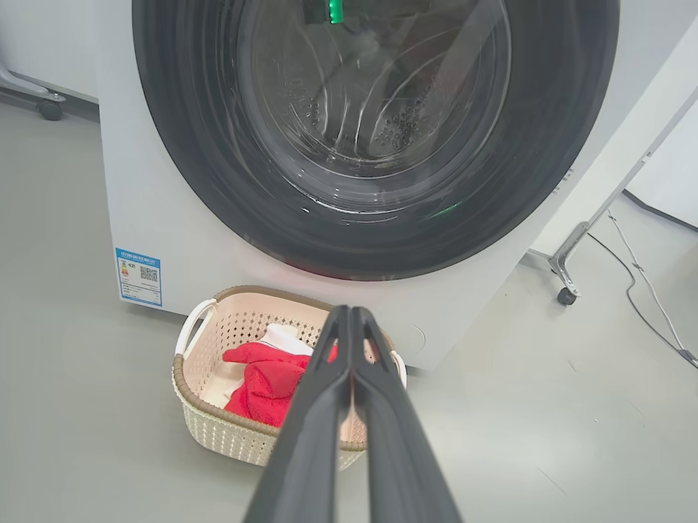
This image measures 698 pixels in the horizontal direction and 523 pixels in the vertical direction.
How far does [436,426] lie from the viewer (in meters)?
0.605

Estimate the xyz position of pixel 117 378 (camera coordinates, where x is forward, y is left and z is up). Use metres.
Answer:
(0.490, 0.329, -0.166)

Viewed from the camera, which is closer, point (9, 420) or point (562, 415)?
point (9, 420)

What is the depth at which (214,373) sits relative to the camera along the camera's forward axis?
0.519 m

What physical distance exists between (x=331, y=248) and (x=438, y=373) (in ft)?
1.335

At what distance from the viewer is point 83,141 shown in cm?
92.3

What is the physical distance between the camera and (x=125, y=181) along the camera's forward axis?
1.469 ft

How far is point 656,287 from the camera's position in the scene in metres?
1.591

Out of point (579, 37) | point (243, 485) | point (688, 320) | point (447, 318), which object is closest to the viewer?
point (579, 37)

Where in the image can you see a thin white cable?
(679, 342)

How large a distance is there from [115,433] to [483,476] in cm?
54.8

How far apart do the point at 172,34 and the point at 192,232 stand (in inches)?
9.28

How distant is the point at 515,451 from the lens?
623 mm

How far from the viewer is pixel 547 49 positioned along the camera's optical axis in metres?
0.341

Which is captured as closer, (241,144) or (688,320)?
(241,144)

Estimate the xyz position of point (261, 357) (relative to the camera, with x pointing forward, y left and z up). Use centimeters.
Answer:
(49.1, 12.2, -13.5)

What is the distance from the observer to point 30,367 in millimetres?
459

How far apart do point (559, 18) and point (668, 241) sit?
2852 mm
